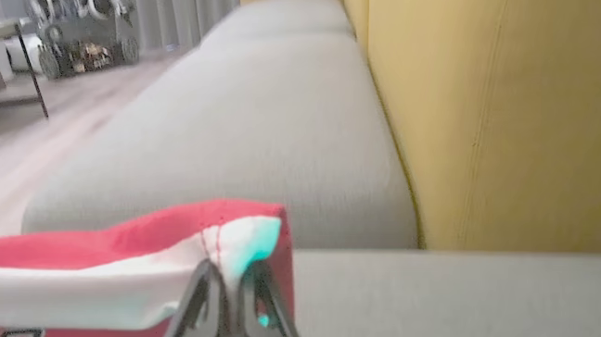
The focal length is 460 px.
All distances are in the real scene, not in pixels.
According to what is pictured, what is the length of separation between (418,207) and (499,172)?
157 millimetres

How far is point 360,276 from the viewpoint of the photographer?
1.259 ft

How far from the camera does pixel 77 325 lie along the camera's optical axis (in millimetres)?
119

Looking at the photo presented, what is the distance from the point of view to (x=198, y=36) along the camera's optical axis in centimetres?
375.4

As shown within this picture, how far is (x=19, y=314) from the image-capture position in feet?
0.389

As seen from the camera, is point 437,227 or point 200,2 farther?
point 200,2

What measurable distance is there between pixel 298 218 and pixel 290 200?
0.083ft

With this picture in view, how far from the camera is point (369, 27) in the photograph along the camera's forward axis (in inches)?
55.21

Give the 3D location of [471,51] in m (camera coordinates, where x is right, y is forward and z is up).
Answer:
(0.162, 0.491, 0.111)

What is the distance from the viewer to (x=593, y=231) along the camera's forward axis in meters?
0.514

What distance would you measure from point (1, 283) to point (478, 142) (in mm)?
472

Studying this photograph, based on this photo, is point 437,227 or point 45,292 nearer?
point 45,292

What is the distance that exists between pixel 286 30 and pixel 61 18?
241.2 centimetres

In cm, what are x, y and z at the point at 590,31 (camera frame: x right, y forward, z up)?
(24.0, 43.7, 11.2)

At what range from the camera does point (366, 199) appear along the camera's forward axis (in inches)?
23.67

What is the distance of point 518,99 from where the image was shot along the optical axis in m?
0.470

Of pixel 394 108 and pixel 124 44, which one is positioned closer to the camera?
pixel 394 108

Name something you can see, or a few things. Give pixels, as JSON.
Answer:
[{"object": "hem", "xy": [230, 271]}]
